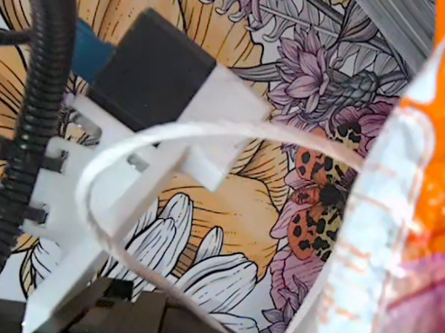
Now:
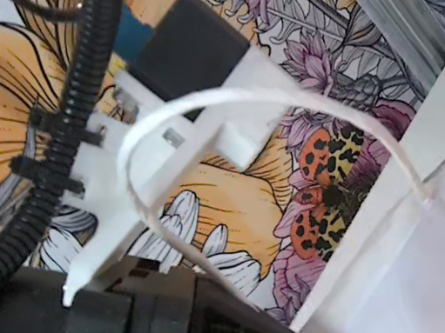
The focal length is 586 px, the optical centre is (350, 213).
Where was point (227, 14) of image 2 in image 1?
[218, 13]
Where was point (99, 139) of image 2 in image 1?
[60, 165]
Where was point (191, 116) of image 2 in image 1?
[150, 146]
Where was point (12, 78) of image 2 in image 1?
out of view
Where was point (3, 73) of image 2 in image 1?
out of view
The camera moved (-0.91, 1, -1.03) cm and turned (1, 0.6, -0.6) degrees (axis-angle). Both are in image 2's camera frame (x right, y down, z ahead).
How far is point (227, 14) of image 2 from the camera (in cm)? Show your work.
Match in image 1: (218, 13)
Lens distortion: small, but non-square pixels can throw off triangulation
Depth by eye ≈ 52.3 cm
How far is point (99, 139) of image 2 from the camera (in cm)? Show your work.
Match in image 1: (60, 165)
Lens distortion: small, but non-square pixels can throw off triangulation
Depth by eye ≈ 17.4 cm
